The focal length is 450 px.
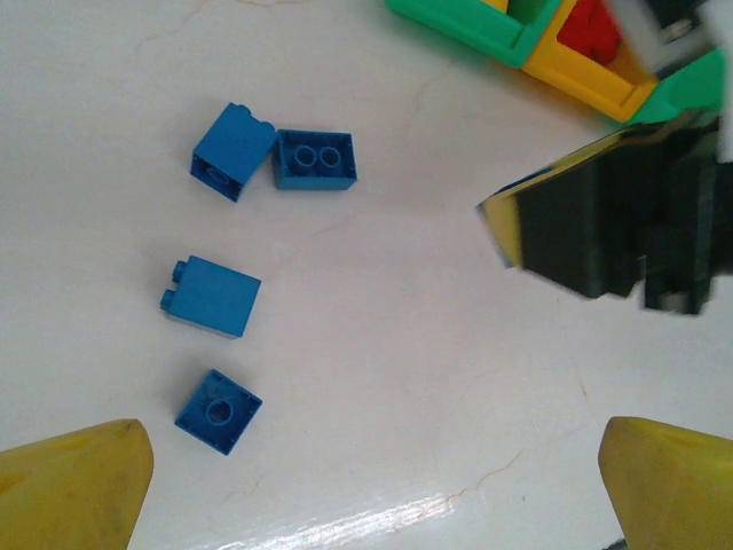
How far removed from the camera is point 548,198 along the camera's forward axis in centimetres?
18.4

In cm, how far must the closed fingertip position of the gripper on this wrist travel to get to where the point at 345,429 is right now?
19.2

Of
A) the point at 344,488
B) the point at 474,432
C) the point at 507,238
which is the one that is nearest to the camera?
the point at 507,238

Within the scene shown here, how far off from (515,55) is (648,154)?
22.6 centimetres

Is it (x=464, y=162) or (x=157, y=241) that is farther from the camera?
(x=464, y=162)

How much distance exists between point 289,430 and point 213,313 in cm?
8.5

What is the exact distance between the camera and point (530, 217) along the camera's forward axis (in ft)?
0.635

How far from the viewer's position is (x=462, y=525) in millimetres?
296

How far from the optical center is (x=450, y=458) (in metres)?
0.301

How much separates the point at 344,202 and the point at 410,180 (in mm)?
57

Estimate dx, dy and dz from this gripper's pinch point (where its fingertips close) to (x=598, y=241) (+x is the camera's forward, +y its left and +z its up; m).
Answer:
(0.084, -0.090, 0.048)

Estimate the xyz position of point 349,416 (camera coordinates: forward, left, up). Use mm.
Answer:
(277, 11, -88)

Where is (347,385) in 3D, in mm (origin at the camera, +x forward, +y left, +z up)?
(281, 12, -69)

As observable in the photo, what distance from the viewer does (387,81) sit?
0.334 m

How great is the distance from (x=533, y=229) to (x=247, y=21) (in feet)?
0.770

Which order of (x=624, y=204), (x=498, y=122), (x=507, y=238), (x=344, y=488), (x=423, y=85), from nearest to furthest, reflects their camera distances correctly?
(x=624, y=204) → (x=507, y=238) → (x=344, y=488) → (x=423, y=85) → (x=498, y=122)

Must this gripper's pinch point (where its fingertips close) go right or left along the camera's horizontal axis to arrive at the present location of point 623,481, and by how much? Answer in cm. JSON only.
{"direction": "right", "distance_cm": 4.8}

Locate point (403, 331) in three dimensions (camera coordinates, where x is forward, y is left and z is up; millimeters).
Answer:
(303, -24, -38)

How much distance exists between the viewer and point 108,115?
0.251m

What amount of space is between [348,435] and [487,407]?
107mm

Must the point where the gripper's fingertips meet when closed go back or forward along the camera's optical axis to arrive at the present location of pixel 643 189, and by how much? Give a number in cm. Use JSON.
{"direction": "forward", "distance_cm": 7.1}

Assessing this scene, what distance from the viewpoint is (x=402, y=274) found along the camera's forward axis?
0.310m

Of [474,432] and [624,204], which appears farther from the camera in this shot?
[474,432]

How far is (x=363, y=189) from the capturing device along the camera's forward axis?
0.309 meters

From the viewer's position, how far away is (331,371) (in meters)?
0.278

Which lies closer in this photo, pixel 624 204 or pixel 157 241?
pixel 624 204

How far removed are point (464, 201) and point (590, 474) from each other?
235mm
